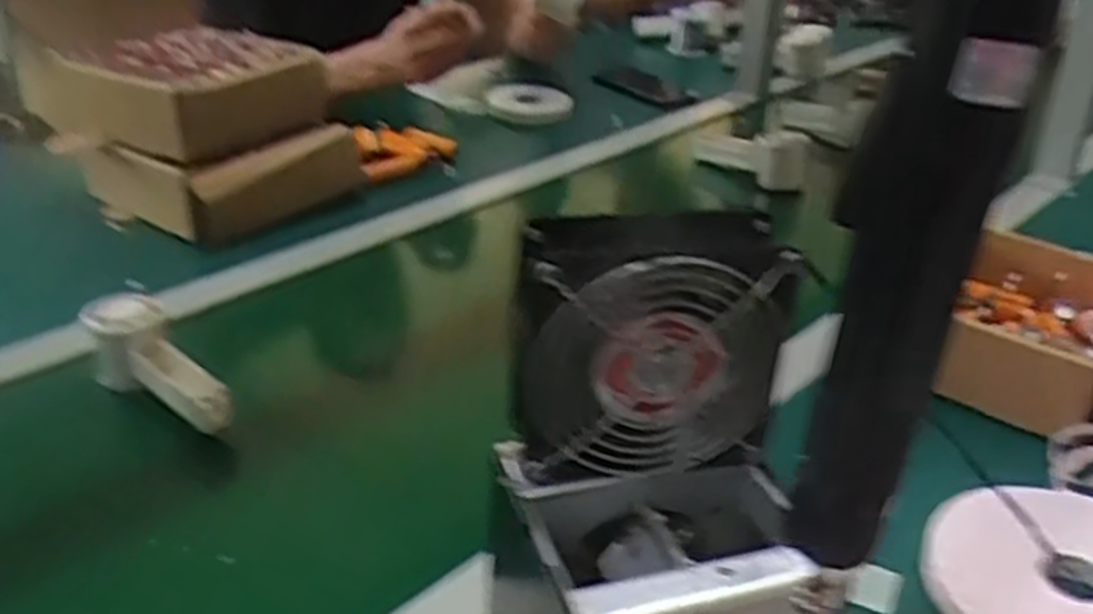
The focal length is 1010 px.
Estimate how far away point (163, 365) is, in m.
0.74
